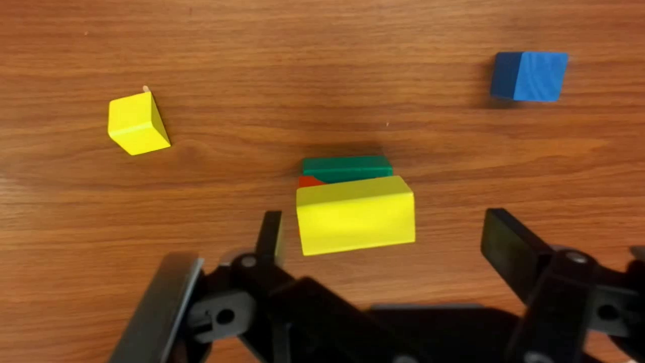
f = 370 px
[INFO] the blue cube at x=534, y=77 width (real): 30 mm
